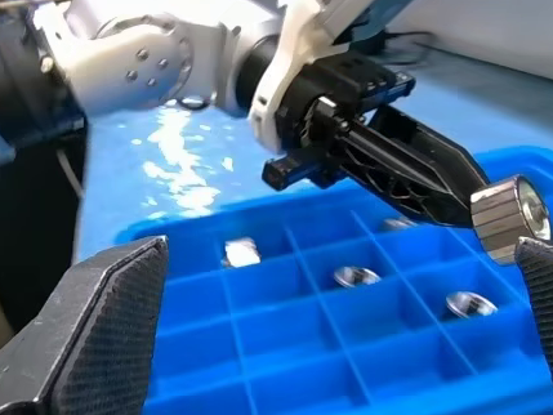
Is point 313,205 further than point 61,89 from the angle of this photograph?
Yes

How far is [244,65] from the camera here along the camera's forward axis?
0.27m

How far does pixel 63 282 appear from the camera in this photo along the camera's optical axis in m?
0.08

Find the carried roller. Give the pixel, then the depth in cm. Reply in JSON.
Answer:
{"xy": [511, 215], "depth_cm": 18.0}

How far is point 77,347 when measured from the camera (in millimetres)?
64

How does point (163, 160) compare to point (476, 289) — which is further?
point (163, 160)

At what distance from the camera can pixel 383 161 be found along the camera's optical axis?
219mm

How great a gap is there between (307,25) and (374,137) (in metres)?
0.06

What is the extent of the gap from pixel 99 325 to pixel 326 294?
231 mm

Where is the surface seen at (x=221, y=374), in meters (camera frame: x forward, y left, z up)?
(0.280, 0.030, -0.093)

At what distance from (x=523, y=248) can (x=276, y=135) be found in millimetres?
172

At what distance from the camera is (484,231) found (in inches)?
7.45

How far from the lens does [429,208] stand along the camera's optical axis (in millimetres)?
215

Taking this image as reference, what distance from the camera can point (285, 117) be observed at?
246 millimetres

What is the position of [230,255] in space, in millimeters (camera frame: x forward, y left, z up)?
(348, 31, -33)

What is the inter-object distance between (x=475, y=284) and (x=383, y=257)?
58 mm

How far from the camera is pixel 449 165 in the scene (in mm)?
220

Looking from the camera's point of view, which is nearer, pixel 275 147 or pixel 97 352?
pixel 97 352
